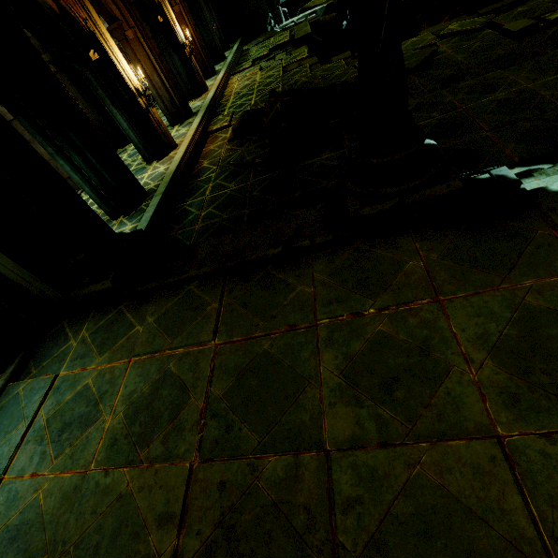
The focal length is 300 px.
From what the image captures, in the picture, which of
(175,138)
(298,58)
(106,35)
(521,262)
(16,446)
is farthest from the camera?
(298,58)

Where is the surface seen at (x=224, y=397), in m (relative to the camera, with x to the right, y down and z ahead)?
(-0.50, 1.09, 2.75)

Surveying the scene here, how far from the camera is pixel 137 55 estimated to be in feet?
33.9

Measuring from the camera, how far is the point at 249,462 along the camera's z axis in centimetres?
227

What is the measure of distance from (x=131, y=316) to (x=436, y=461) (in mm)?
3711

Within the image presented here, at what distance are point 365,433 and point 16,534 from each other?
3106 millimetres

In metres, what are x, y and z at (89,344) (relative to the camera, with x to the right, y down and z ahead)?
(-2.48, 0.86, 3.95)

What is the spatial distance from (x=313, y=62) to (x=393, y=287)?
42.2 ft

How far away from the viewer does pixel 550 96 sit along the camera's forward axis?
5172 millimetres

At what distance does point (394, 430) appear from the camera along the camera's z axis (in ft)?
6.77

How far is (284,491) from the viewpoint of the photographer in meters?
2.06

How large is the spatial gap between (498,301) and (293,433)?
1958 mm

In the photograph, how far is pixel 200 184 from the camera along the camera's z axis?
26.0 ft

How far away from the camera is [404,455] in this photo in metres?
1.92

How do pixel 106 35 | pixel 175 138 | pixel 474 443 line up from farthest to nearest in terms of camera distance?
pixel 175 138 > pixel 106 35 > pixel 474 443

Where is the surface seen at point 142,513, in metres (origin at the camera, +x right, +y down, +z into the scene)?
(-1.04, 1.79, 2.28)

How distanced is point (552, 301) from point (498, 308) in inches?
14.2

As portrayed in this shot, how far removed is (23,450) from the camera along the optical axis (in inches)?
124

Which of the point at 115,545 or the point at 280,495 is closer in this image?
the point at 280,495

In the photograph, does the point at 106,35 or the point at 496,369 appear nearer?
the point at 496,369

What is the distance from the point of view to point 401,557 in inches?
63.8

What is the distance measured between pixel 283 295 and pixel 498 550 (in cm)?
241

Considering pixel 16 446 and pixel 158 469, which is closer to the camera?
pixel 158 469
